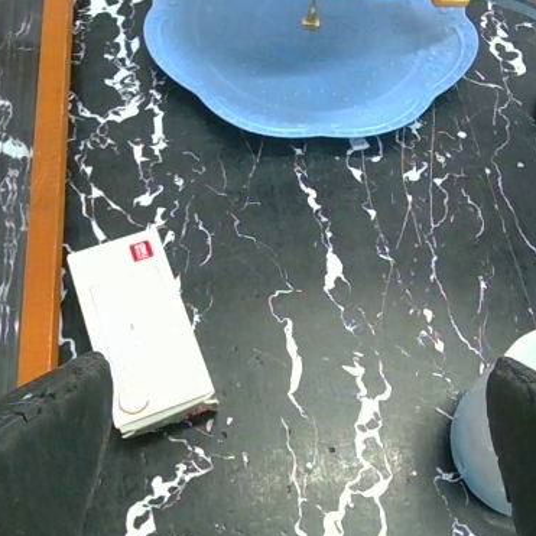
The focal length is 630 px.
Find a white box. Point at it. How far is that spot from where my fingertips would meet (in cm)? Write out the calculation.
Where the fingertips would meet: at (297, 369), depth ≈ 14.9 cm
White box: at (137, 325), depth ≈ 35.1 cm
Ahead = object depth - fingertip depth = 35.1 - 14.9 = 20.2 cm
Right of the fingertips ≈ -9.3 cm
Down from the fingertips ≈ -0.1 cm
Straight-line distance = sqrt(ahead^2 + right^2 + down^2) = sqrt(20.2^2 + (-9.3)^2 + (-0.1)^2) = 22.2 cm
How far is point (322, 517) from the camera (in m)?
0.35
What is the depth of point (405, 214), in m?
0.44
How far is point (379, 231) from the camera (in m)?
0.43
